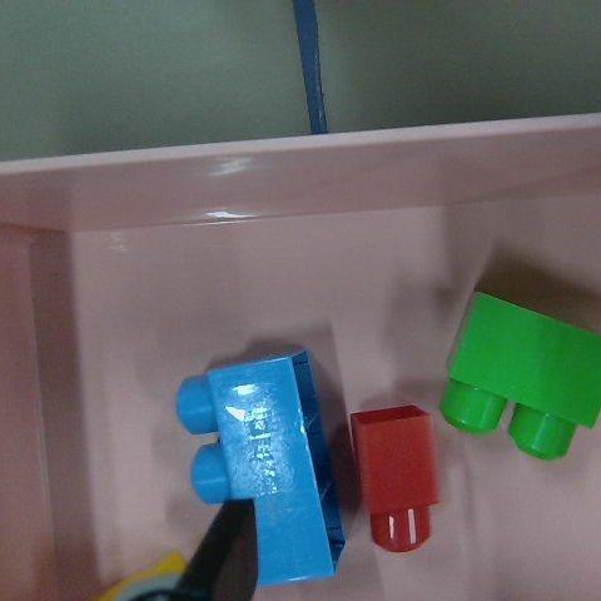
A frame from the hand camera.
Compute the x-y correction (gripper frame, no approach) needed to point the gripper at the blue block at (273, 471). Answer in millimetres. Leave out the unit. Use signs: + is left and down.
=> [+59, +23]
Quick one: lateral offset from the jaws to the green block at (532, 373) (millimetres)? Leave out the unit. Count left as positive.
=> -48
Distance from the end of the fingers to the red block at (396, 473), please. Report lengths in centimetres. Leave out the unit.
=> 8.5
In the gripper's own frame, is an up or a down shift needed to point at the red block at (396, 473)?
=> down
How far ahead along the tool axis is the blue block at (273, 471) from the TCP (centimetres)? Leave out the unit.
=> 8.2
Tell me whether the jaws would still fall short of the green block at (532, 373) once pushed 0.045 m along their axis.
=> yes
